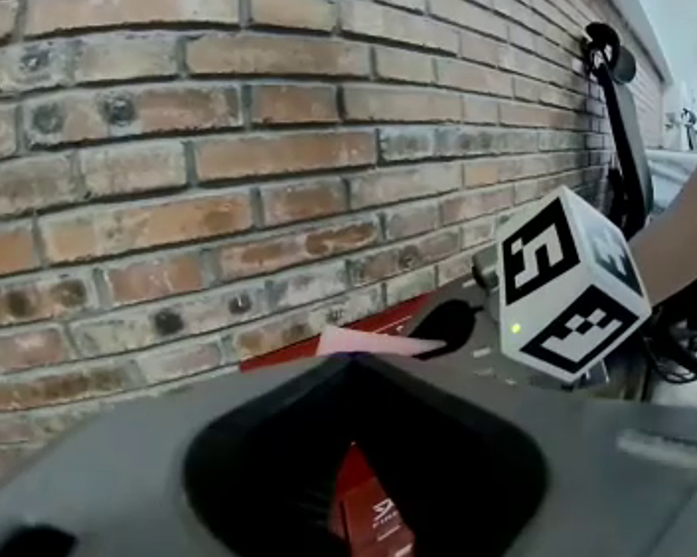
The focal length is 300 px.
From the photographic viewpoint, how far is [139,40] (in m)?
0.197

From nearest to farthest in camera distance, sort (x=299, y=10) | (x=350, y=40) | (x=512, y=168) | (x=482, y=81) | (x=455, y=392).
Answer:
(x=455, y=392), (x=299, y=10), (x=350, y=40), (x=482, y=81), (x=512, y=168)

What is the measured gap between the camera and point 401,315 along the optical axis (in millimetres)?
459

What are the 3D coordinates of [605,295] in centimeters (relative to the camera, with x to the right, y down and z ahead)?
(12.4, 1.4, 12.2)

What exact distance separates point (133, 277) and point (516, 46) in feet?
2.599

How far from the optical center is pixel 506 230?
0.191 m

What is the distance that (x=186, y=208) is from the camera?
0.291 meters

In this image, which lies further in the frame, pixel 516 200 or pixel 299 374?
pixel 516 200

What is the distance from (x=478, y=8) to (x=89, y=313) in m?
0.766

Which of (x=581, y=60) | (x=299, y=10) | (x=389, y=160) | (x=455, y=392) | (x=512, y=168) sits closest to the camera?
(x=455, y=392)

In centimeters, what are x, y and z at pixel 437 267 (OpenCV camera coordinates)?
(16.0, -1.7, 53.0)

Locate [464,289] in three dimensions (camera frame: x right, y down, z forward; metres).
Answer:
(0.095, 0.011, 0.240)

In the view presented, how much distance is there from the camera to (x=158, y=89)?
0.229 meters

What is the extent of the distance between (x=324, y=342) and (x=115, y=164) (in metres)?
0.268

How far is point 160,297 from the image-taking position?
1.024ft

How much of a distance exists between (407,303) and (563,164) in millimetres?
652

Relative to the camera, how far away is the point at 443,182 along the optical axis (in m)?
0.470

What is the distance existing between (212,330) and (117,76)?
310mm

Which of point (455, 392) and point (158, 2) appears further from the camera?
point (158, 2)

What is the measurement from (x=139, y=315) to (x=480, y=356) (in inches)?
13.59

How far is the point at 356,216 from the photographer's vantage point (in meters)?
0.407

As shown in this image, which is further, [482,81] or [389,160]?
[482,81]

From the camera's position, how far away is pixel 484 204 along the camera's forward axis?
548 millimetres
